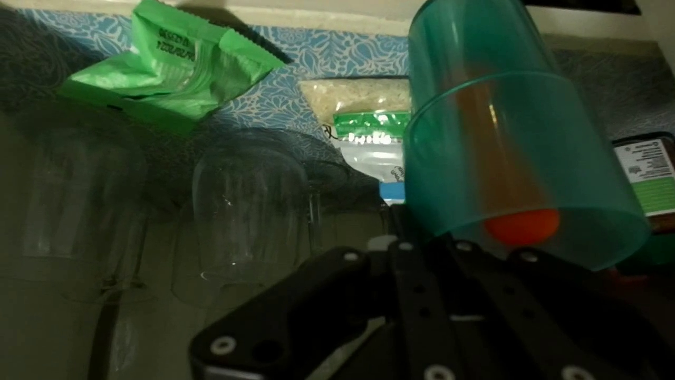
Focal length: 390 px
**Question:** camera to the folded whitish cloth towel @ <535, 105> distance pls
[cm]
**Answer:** no folded whitish cloth towel visible

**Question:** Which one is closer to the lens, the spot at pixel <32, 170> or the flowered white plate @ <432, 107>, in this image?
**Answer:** not in the image

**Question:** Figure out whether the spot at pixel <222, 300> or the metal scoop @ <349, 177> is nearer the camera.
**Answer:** not in this picture

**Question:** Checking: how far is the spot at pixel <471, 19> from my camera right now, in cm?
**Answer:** 17.2 centimeters

